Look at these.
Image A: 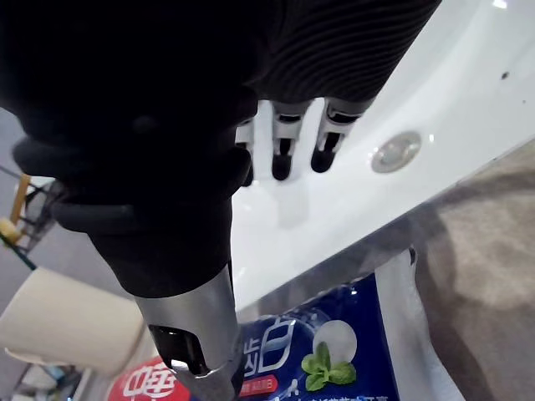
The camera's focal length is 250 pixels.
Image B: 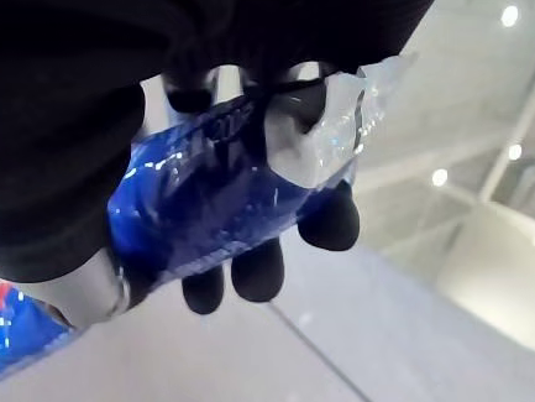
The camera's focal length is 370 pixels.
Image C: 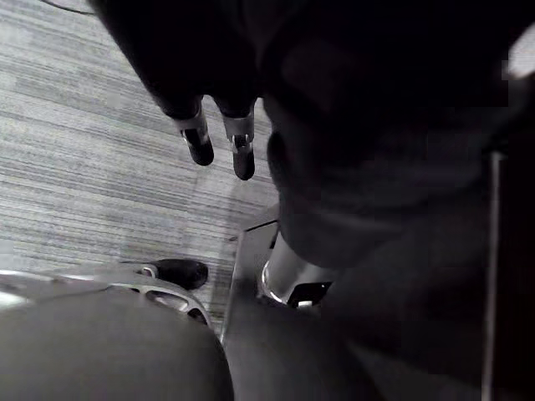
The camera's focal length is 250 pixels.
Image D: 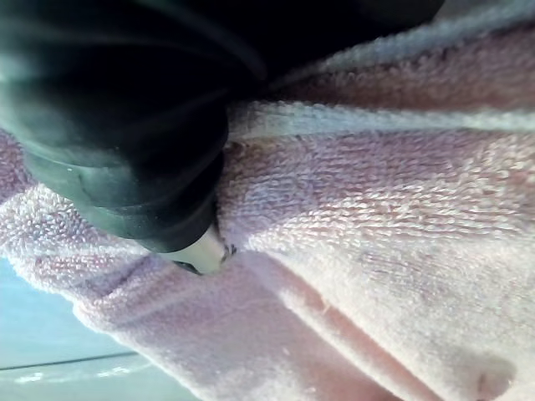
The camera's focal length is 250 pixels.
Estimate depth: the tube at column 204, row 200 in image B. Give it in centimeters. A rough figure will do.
Approximately 10 cm.
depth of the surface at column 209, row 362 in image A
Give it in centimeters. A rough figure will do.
Approximately 8 cm.
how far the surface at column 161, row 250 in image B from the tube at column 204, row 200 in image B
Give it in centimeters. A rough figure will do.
Approximately 2 cm.
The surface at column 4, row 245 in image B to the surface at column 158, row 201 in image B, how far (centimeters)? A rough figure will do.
Approximately 4 cm.
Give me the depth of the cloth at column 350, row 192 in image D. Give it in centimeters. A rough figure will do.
Approximately 6 cm.
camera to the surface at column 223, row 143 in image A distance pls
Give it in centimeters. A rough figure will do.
Approximately 6 cm.
